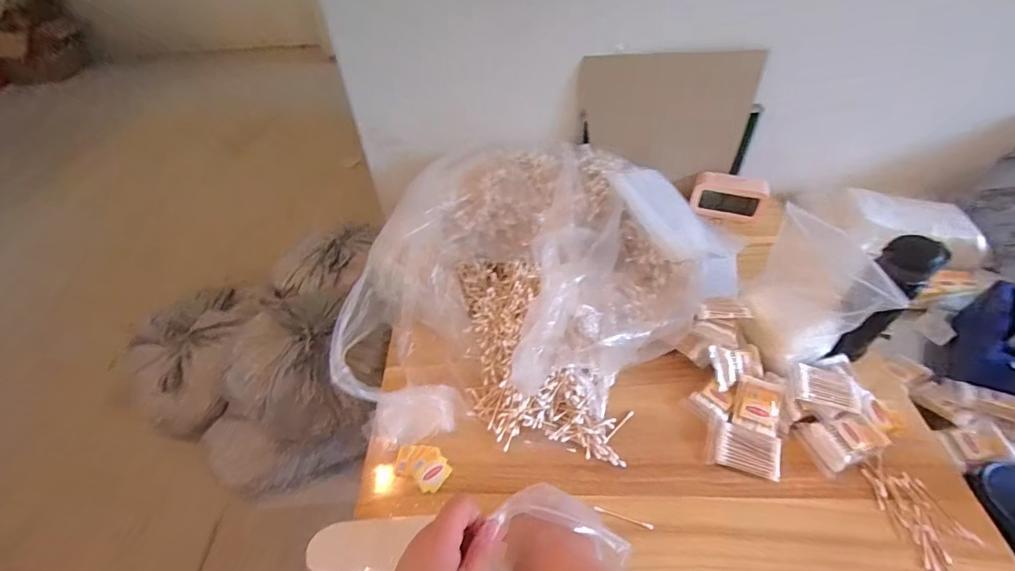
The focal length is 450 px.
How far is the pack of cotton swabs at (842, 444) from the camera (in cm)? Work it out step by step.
Opposite edges: (813, 457), (881, 428)
Actual size ≈ 9.6 cm
Size in pixels = √((881 - 813)² + (457 - 428)²) = 74 px
Depth = focal length · actual size / size in pixels = 450 · 9.6 / 74 = 58.4 cm
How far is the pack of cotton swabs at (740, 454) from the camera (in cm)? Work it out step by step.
Opposite edges: (707, 438), (781, 461)
Actual size ≈ 10.2 cm
Size in pixels = √((781 - 707)² + (461 - 438)²) = 77 px
Depth = focal length · actual size / size in pixels = 450 · 10.2 / 77 = 59.6 cm
